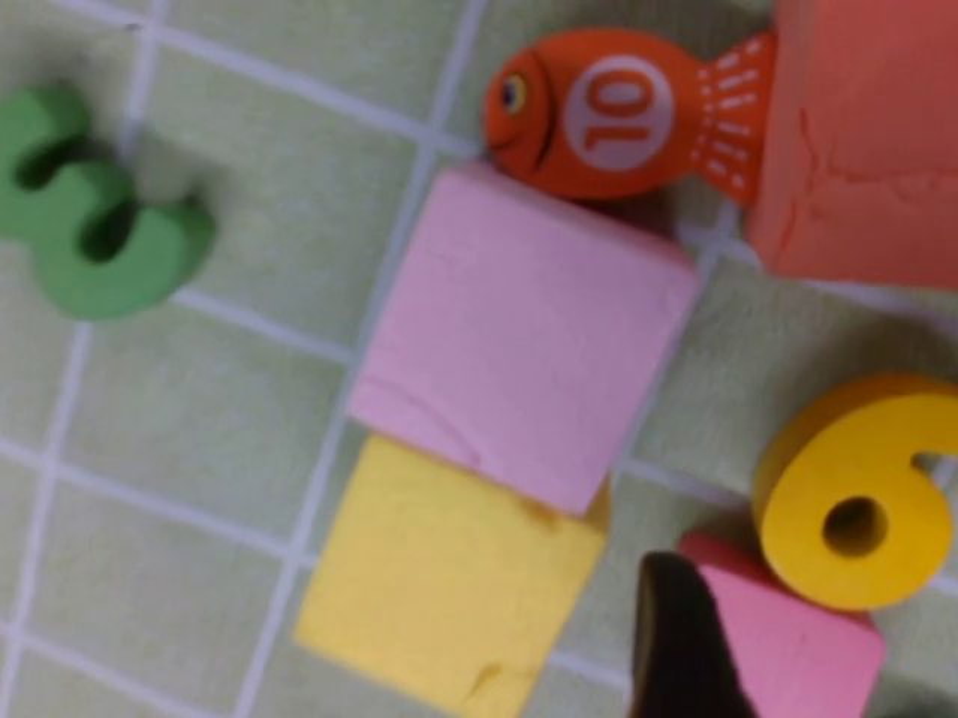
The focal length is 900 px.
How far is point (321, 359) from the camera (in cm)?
16.4
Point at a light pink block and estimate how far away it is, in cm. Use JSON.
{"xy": [524, 337], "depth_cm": 12.0}
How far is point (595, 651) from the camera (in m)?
0.17
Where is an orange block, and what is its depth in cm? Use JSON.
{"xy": [868, 135], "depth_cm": 10.8}
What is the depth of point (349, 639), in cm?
13.5
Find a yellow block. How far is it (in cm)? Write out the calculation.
Location: (442, 575)
Opposite edges: (334, 523), (570, 614)
Apparent span = √((570 − 334)² + (614 − 523)²) = 253 px
Physical span ≈ 3.6 cm
Depth = focal length × physical span / apparent span = 900 × 3.6 / 253 = 12.8 cm
